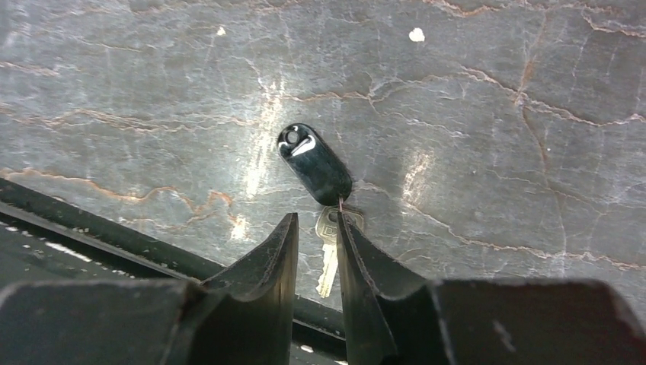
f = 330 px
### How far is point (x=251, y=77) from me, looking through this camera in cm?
roughly 17.0cm

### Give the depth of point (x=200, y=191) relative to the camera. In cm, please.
roughly 18.5cm

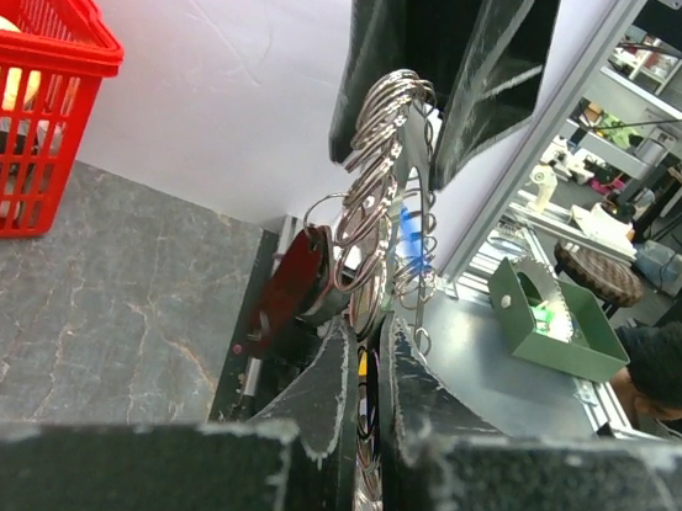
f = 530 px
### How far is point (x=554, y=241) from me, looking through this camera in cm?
roughly 175.6cm

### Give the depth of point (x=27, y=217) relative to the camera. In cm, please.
roughly 59.2cm

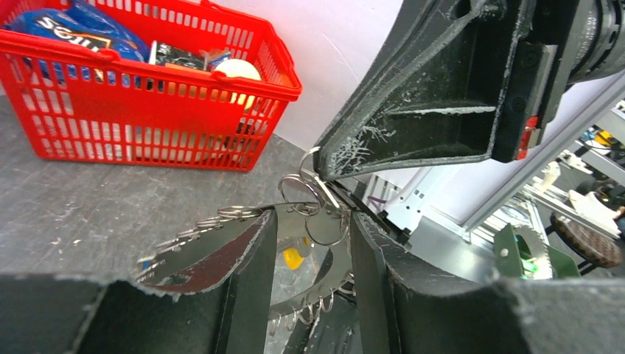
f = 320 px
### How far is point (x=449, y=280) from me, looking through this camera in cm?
roughly 7.2cm

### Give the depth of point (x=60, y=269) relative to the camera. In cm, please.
roughly 43.9cm

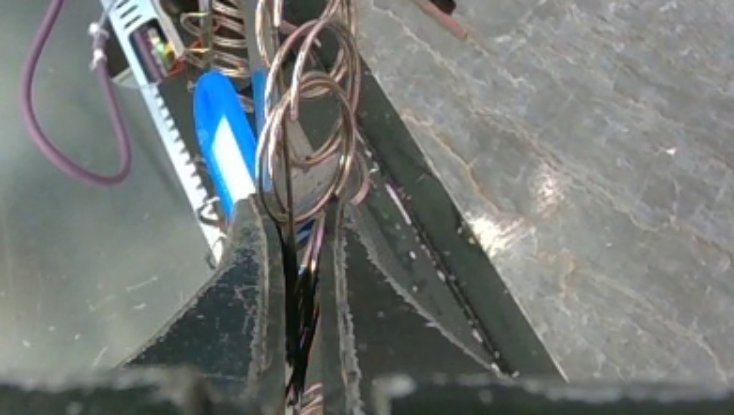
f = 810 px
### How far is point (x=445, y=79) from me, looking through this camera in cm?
roughly 54.0cm

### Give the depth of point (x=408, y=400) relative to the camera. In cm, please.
roughly 3.6cm

